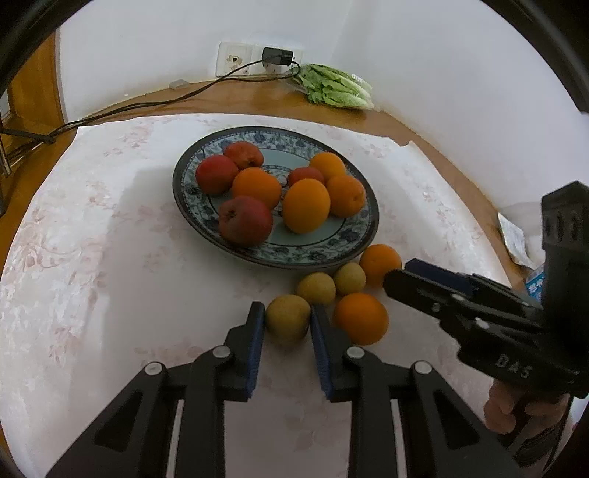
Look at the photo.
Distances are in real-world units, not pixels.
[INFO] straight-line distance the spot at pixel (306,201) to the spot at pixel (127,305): 130 mm
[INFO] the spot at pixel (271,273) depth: 148 mm
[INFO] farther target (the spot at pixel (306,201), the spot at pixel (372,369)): The spot at pixel (306,201)
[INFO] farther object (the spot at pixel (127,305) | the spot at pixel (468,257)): The spot at pixel (468,257)
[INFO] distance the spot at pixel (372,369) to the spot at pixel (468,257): 261 mm
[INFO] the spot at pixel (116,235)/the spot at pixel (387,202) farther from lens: The spot at pixel (387,202)
